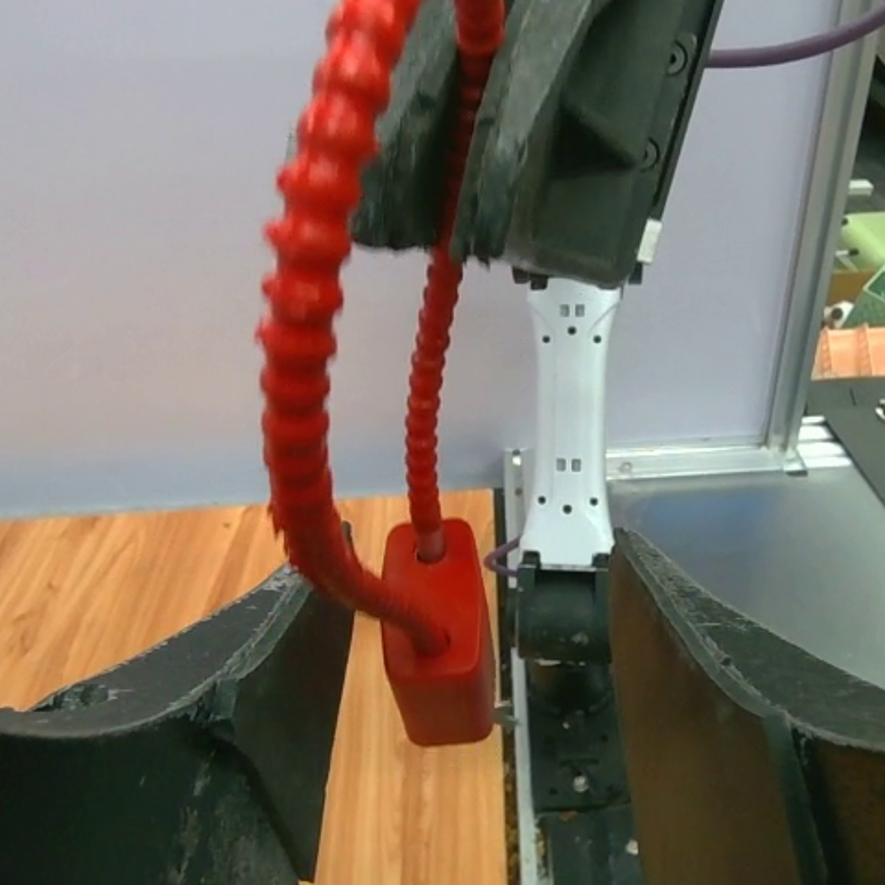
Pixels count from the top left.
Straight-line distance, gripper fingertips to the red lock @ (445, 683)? approx. 28 mm
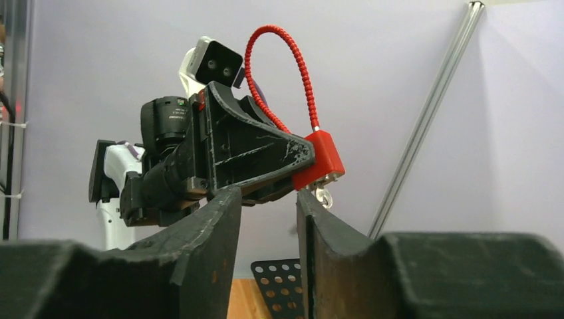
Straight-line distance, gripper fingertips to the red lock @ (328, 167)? approx. 45 mm
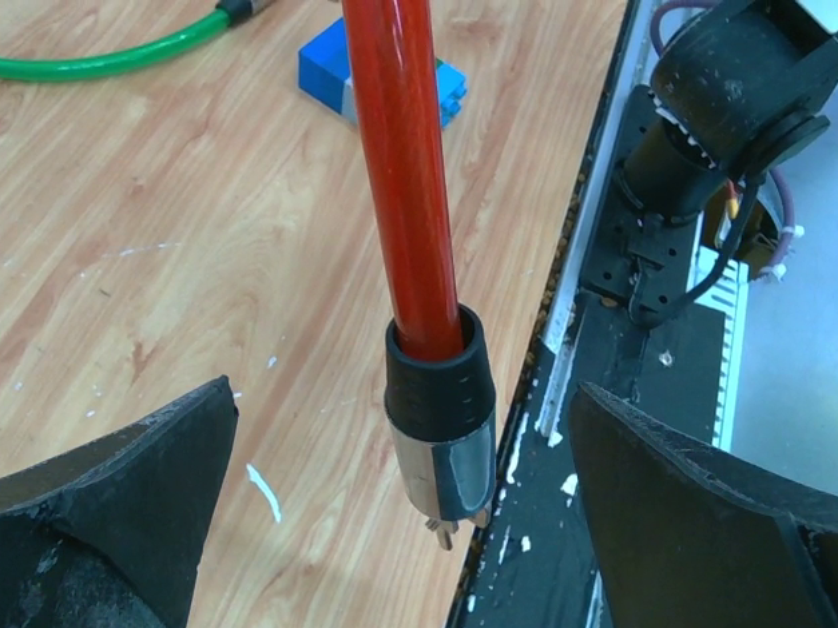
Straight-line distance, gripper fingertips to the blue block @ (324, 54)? approx. 319 mm
